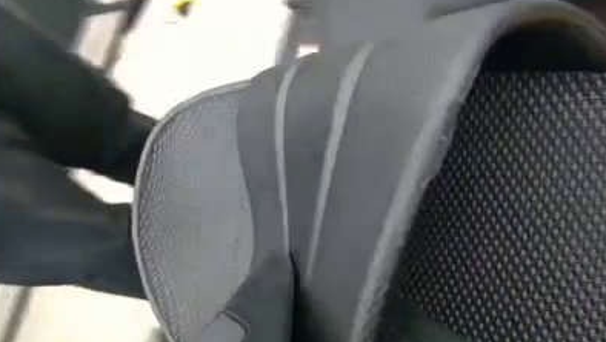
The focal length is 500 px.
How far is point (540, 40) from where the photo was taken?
0.323ft

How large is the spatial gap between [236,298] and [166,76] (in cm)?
178.5

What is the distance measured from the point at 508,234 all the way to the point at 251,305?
0.189 ft

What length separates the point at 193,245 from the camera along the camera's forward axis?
0.450 feet

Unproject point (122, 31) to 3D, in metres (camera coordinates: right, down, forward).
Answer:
(-0.770, -0.591, 2.048)

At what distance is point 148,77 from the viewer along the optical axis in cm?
181.7

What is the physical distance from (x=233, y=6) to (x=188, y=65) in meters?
0.249

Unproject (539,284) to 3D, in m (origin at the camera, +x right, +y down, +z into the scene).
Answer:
(0.046, 0.022, 0.101)

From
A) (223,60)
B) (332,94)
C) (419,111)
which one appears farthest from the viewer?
(223,60)

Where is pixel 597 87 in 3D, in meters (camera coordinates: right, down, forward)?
(0.058, -0.017, 0.106)

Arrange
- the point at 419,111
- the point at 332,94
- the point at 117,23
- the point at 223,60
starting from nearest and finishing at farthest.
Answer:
the point at 419,111 < the point at 332,94 < the point at 223,60 < the point at 117,23

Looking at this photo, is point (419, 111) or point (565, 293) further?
point (565, 293)

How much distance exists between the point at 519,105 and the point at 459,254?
0.033 meters

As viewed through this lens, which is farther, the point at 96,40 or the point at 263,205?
the point at 96,40

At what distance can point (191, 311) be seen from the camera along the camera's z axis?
132 mm

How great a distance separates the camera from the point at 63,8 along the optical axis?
209.4 cm

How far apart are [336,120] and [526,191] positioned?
0.042m

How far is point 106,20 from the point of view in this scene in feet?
7.003

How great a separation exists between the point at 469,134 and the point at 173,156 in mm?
82

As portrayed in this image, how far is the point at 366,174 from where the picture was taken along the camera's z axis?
8.2 centimetres

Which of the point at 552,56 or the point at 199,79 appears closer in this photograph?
the point at 552,56

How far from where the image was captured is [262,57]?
1505mm

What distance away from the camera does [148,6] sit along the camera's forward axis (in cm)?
200.1
